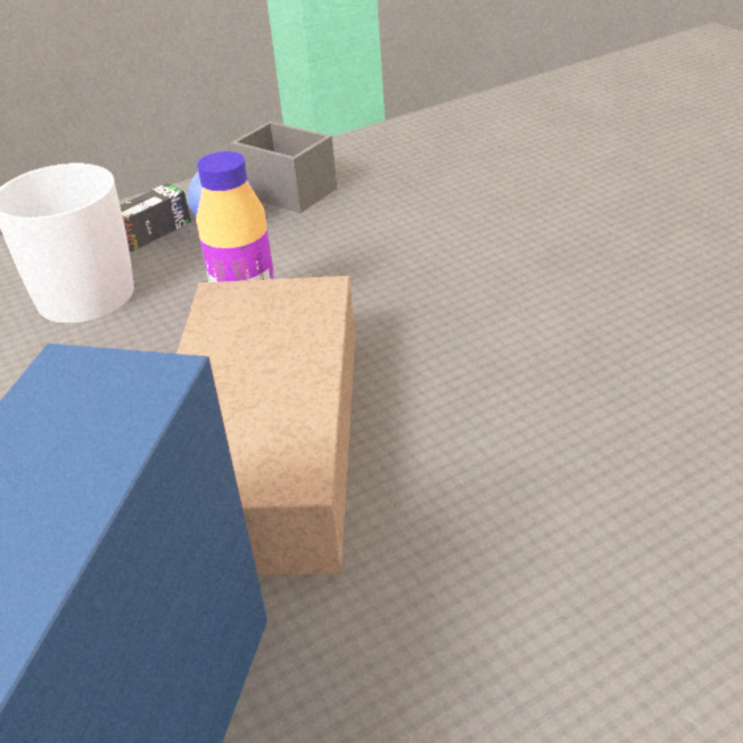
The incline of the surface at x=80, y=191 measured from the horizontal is 89 deg.
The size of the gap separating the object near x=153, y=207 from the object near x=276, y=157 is 57 millimetres.
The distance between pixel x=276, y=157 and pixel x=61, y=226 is 207 millimetres.
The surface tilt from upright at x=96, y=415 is 90 deg.
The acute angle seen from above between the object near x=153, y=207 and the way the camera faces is 47 deg.
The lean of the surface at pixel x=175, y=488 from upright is 0 deg.
